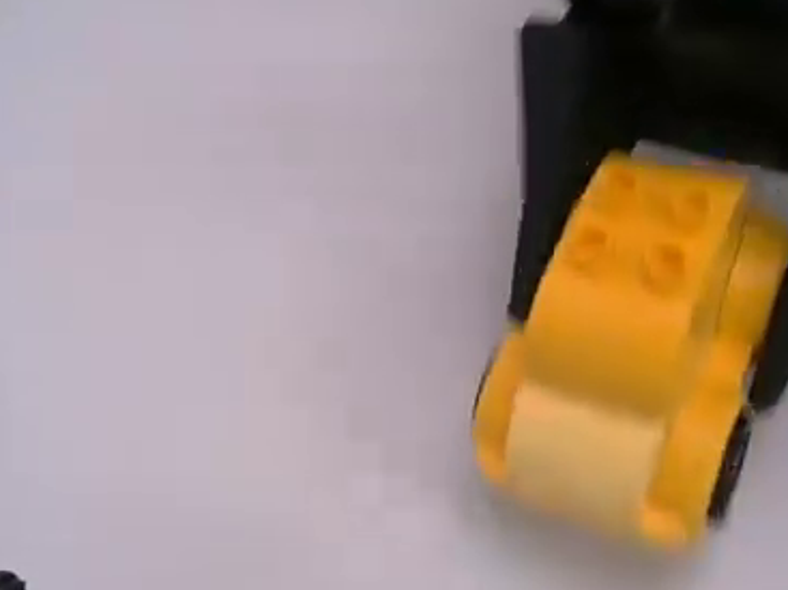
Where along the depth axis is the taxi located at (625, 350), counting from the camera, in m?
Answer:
Approximately 0.170 m
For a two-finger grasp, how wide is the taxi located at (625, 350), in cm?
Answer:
Approximately 5.1 cm
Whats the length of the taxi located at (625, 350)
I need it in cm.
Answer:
Approximately 8.5 cm
